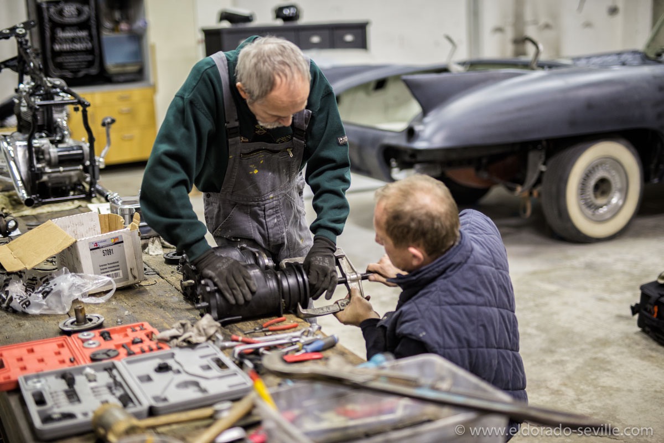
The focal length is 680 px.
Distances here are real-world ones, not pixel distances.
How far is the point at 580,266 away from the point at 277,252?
2834 mm

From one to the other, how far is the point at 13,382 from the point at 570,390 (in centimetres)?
233

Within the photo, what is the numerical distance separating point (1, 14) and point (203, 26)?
2255 millimetres

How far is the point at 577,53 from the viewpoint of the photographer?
10.3 meters

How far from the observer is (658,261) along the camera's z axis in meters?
4.56

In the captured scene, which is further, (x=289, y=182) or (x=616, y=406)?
(x=616, y=406)

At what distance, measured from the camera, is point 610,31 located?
10461mm

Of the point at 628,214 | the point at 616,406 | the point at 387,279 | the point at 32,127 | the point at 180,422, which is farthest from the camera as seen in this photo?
the point at 628,214

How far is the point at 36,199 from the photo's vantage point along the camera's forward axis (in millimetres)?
3508

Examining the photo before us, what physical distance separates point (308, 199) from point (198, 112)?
4.42 meters

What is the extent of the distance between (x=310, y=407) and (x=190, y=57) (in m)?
6.93

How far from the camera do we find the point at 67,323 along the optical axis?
1.98m

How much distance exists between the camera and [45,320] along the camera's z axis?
207 cm

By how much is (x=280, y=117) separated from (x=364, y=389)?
41.0 inches

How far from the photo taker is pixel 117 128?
310 inches

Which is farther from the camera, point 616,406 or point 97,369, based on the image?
point 616,406

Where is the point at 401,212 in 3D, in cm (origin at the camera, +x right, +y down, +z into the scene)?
(16, -2, 158)

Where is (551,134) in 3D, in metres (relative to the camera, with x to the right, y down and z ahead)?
(1.47, -0.58, 4.56)

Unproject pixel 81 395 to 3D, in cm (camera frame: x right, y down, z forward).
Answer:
(-54, 38, 147)

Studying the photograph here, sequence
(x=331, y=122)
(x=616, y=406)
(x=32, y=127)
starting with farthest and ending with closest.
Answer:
(x=32, y=127) → (x=616, y=406) → (x=331, y=122)

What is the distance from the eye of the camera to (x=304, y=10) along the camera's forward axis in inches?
352

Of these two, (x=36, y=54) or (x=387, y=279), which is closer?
(x=387, y=279)

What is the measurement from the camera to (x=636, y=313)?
3.53 m
